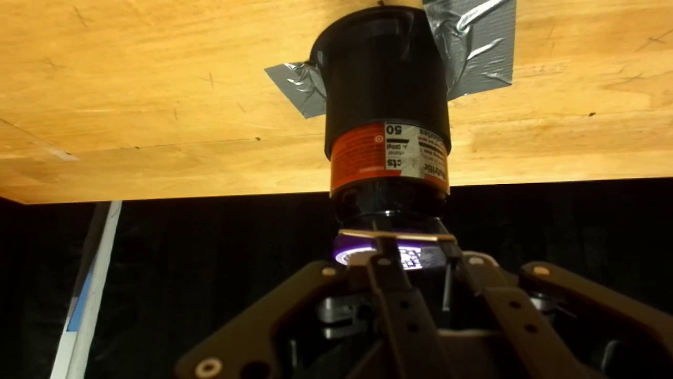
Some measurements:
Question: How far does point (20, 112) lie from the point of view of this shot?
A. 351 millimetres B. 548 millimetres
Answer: A.

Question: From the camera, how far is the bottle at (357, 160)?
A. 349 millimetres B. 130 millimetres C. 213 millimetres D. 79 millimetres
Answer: C.

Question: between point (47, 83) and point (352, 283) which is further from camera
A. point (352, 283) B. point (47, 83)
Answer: B.

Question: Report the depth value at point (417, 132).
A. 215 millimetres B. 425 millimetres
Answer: A.

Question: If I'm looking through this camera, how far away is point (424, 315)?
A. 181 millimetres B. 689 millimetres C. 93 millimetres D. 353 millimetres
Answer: C.

